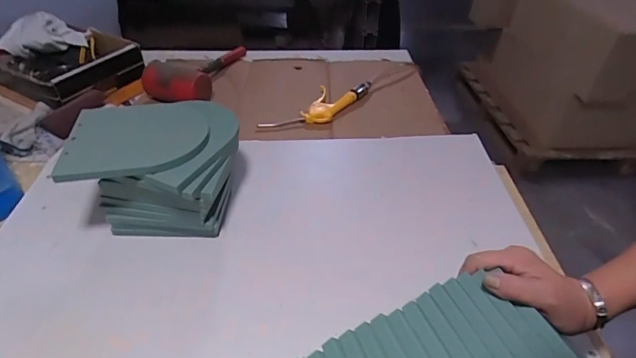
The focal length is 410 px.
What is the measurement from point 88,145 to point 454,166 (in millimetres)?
591

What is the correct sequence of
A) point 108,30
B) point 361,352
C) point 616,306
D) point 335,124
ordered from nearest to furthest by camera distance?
point 361,352
point 616,306
point 335,124
point 108,30

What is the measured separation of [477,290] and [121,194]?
44.4 cm

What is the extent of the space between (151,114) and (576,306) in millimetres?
563

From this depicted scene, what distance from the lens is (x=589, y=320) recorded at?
367 millimetres

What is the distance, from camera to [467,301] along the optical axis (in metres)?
0.366

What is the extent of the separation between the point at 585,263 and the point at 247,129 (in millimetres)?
1508

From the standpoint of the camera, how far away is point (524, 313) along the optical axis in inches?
14.05

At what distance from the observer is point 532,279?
365 mm

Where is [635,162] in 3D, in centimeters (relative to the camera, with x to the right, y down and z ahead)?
(173.4, -9.1, 222.8)

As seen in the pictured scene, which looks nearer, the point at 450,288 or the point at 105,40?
the point at 450,288

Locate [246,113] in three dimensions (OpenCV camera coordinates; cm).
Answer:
(-25.5, -23.2, 144.6)

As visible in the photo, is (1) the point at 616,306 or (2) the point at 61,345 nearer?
(1) the point at 616,306

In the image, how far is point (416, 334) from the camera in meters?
0.343

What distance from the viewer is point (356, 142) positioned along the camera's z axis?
2.454ft

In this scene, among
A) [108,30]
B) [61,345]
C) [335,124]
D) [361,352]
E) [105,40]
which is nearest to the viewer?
[361,352]

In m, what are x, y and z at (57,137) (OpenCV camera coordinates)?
(-0.496, -0.080, 0.776)

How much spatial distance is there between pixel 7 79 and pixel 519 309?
40.62 inches

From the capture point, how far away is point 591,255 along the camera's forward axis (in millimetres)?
1755

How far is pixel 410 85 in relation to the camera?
1034 millimetres

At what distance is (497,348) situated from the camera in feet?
1.099

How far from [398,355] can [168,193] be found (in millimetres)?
328

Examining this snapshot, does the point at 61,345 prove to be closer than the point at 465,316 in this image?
No
